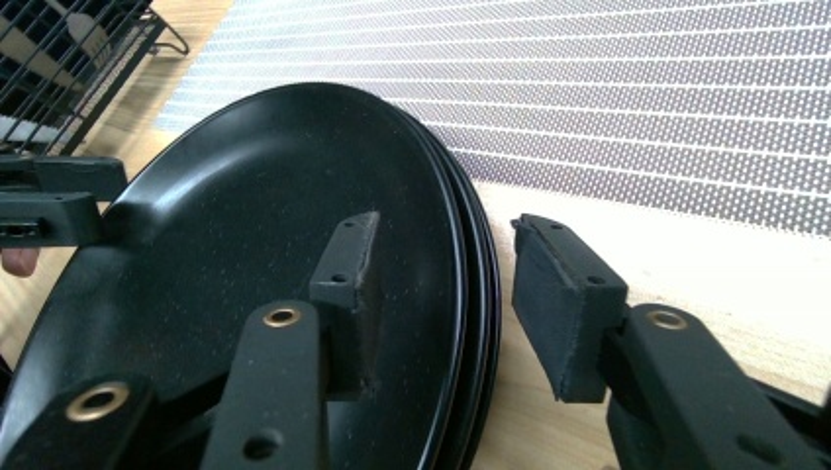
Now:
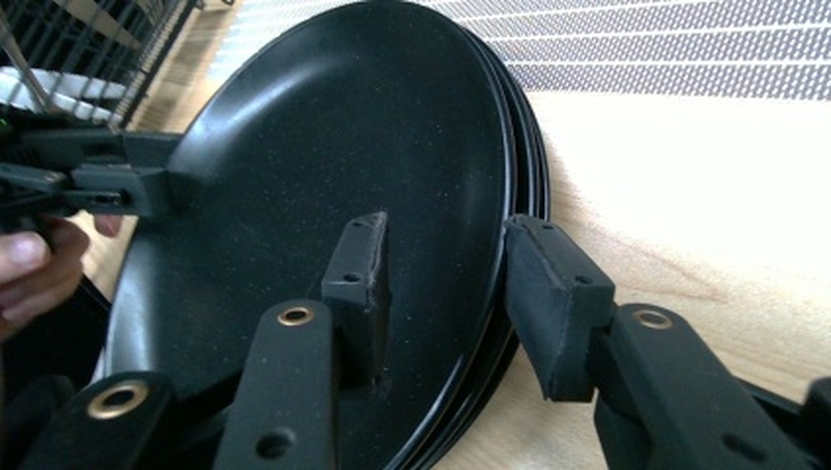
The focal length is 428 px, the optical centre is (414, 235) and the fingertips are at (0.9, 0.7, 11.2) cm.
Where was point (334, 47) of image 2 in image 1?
[285, 123]
